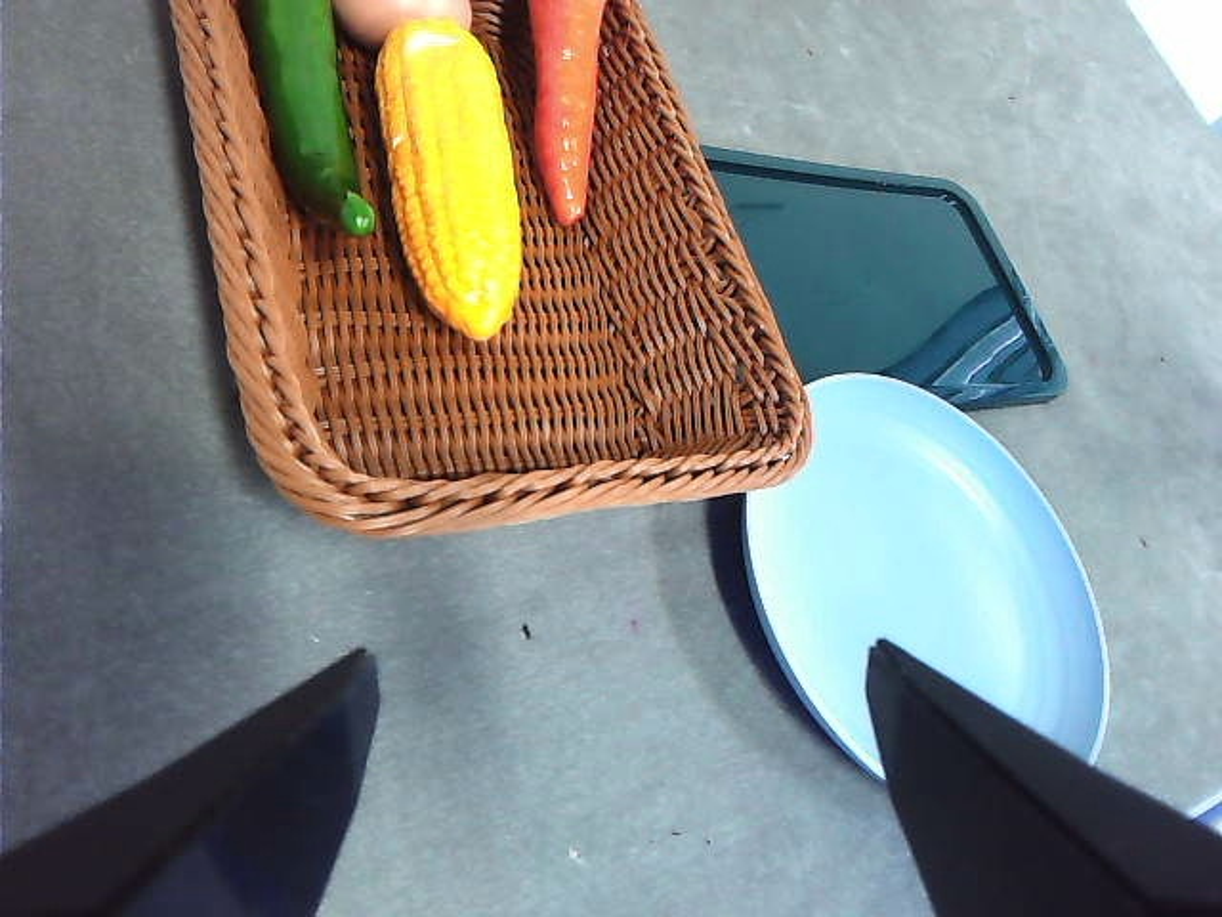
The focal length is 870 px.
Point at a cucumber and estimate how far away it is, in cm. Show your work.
Position in the image: (308, 98)
Opposite edges: (271, 125), (344, 109)
Apparent span = √((344 - 271)² + (125 - 109)²) = 75 px
Real span ≈ 2.6 cm
Distance from the camera = focal length × real span / apparent span = 870 × 2.6 / 75 = 30.2 cm
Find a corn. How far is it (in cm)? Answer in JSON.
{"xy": [453, 170], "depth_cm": 30.6}
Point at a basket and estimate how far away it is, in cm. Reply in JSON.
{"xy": [480, 365], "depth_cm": 33.1}
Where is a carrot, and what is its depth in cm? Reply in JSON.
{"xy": [568, 106], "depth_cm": 37.3}
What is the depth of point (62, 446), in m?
0.263
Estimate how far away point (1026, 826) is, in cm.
8.1
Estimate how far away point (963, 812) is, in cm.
9.3
